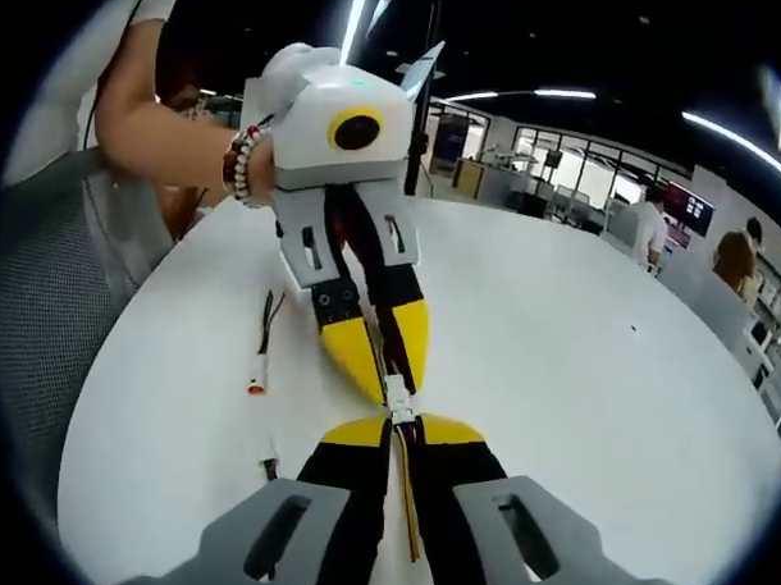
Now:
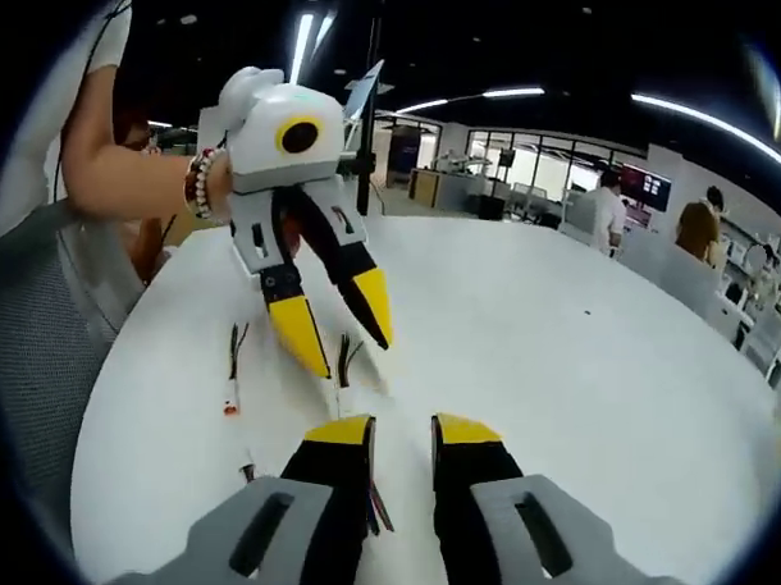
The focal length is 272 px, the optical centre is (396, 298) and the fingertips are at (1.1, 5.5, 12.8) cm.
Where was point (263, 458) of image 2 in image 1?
[288, 444]
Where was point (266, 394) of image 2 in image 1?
[300, 376]
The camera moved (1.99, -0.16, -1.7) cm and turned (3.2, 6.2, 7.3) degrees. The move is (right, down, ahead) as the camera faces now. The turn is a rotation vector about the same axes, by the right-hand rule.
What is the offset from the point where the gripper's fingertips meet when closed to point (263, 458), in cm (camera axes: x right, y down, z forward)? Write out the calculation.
Same point in image 1: (288, 444)
Lens distortion: too large to triangulate
Estimated depth ~ 12.4 cm
Right of the camera ~ -7.8 cm
Down from the camera ~ 9.3 cm
From the fingertips = (right, down, depth) - fingertips = (-7.8, 9.3, 12.4) - (1.1, 5.5, 12.8) = (-8.9, 3.8, -0.4) cm
Between the fingers? no
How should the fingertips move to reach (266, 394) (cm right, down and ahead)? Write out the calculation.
Same point in image 1: (300, 376)
Lens distortion: too large to triangulate
Estimated depth ~ 16.6 cm
Right of the camera ~ -9.1 cm
Down from the camera ~ 6.7 cm
From the fingertips = (right, down, depth) - fingertips = (-9.1, 6.7, 16.6) - (1.1, 5.5, 12.8) = (-10.2, 1.2, 3.8) cm
Between the fingers? no
